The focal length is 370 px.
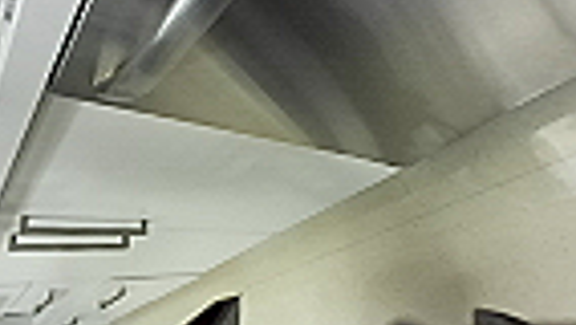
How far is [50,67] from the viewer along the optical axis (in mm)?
354

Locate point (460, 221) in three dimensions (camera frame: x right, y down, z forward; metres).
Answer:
(0.400, 0.137, 0.842)

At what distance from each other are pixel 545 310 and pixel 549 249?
11.9 cm

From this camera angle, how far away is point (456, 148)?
2.858 ft

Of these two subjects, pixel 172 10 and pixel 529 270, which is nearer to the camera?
pixel 172 10

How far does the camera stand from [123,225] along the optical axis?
838 mm

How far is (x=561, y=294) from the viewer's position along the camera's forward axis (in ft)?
2.285

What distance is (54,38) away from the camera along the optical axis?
12.80 inches

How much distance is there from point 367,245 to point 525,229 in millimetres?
396

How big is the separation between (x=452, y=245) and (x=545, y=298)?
199mm

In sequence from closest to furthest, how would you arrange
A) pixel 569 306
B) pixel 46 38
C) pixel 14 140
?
pixel 46 38, pixel 14 140, pixel 569 306

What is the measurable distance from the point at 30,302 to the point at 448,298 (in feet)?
4.647

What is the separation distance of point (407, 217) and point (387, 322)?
0.276 meters

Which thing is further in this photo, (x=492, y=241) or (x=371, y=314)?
(x=371, y=314)

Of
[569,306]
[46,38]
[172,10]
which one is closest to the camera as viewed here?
[172,10]

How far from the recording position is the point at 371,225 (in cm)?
102.2

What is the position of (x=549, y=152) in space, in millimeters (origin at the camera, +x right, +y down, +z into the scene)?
(537, -21, 735)

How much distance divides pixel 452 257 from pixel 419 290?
0.118 meters

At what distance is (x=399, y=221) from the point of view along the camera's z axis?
37.60 inches

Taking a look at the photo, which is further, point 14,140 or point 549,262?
point 549,262

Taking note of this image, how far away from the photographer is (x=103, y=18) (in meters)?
0.316

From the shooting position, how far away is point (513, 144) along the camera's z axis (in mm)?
783

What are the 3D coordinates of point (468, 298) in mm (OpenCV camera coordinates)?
(402, 303, 810)
